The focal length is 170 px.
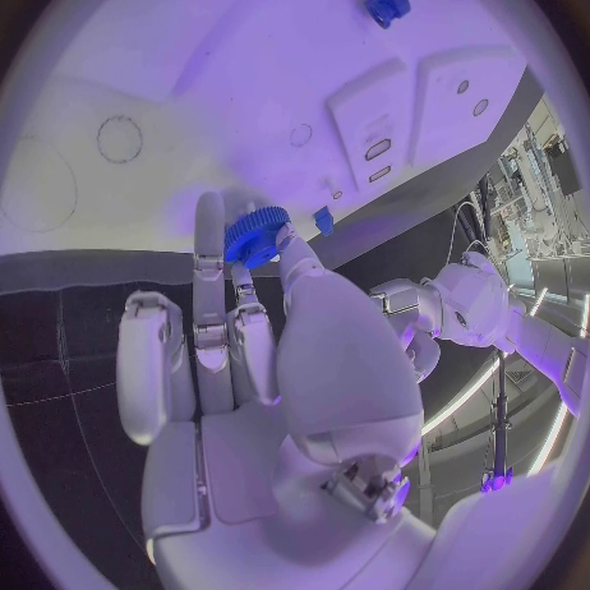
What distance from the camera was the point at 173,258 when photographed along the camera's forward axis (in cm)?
15.1

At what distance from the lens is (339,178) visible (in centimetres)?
15.1

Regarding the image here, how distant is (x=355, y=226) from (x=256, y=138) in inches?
10.16

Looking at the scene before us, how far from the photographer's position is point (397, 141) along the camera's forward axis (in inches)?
4.40

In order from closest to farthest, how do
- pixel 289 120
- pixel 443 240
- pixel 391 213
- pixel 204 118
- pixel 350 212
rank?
pixel 204 118 → pixel 289 120 → pixel 350 212 → pixel 391 213 → pixel 443 240

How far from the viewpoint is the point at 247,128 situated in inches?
3.02

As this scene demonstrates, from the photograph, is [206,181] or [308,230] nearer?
[206,181]

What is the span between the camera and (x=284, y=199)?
0.155 meters

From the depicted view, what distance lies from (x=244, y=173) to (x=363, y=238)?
359mm

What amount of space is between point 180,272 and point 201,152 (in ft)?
0.457

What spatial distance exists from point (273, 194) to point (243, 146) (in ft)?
0.189

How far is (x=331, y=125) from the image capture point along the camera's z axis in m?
0.093

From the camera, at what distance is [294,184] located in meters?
0.140

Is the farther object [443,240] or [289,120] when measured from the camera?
[443,240]

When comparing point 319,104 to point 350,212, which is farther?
point 350,212

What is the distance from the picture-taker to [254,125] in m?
0.077

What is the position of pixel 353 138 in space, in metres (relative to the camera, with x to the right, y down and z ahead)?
(0.042, -0.090, 0.101)

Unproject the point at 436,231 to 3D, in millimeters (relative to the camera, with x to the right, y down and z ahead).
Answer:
(554, -195, 527)

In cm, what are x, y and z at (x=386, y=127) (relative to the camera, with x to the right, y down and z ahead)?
(6.9, -10.1, 9.5)

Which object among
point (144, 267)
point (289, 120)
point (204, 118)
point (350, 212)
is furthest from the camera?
point (350, 212)

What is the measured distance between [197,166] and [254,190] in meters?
0.052

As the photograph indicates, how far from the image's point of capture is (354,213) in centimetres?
24.6

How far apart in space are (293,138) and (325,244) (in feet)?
0.801
